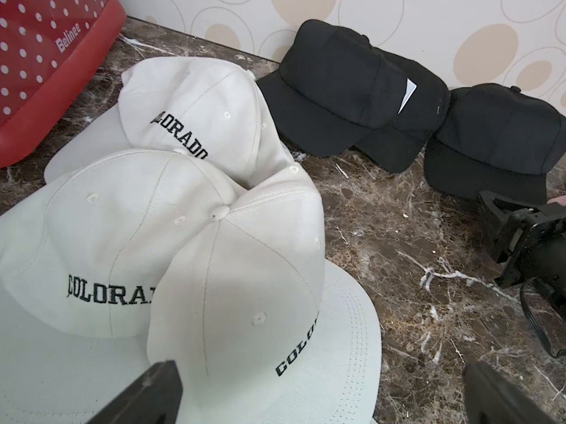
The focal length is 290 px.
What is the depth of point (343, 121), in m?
0.403
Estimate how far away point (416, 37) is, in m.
0.502
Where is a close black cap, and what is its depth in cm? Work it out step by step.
Pixel: (503, 137)
Edges: (442, 123), (549, 170)
Size in the image = sqrt((549 - 442)**2 + (170 - 123)**2) = 117 px
True size ~ 17.2 cm
Distance from the camera = focal length * true size / size in the image = 290 * 17.2 / 117 = 42.6 cm
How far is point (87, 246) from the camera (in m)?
0.196
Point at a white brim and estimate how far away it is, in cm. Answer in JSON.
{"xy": [42, 376], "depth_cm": 20.4}
